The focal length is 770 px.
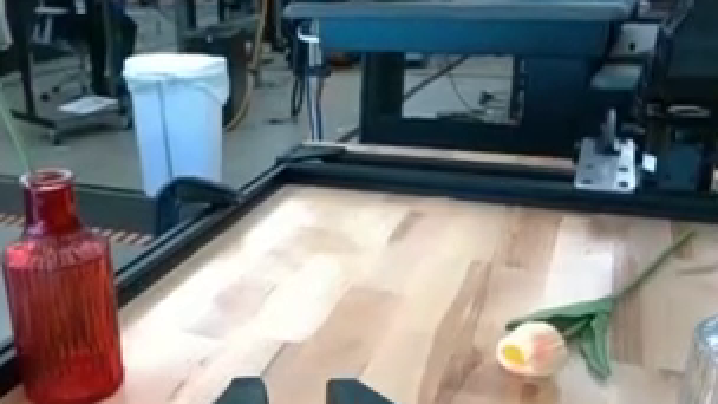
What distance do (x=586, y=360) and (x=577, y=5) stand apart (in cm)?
67.8

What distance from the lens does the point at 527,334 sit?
44.6 centimetres

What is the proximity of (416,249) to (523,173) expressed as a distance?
0.664 feet

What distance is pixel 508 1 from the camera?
1.08 metres

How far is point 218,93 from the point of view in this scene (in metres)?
3.12

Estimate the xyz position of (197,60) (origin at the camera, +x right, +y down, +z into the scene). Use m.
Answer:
(-0.676, -0.582, 3.155)

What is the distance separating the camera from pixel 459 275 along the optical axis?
0.59m

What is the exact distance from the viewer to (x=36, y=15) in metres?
4.25

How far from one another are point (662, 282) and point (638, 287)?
22 mm

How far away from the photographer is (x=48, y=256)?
37.7cm

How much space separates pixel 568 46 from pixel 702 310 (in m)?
0.56

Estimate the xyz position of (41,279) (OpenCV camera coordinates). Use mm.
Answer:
(-165, 40, 376)

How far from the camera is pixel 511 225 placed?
695mm

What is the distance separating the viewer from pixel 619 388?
0.45 m

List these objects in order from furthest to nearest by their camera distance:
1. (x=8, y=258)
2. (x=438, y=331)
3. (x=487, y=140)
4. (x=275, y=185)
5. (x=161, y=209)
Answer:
(x=487, y=140), (x=275, y=185), (x=161, y=209), (x=438, y=331), (x=8, y=258)

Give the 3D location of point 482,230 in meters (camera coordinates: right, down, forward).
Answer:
(0.102, 0.026, 0.681)

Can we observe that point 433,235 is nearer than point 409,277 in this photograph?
No

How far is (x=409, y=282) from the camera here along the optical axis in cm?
57.5

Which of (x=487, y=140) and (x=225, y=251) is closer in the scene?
(x=225, y=251)

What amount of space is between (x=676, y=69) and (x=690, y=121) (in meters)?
0.06

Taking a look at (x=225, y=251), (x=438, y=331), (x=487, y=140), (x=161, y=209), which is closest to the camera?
(x=438, y=331)

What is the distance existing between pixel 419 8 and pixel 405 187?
15.32 inches

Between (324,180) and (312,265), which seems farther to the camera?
(324,180)
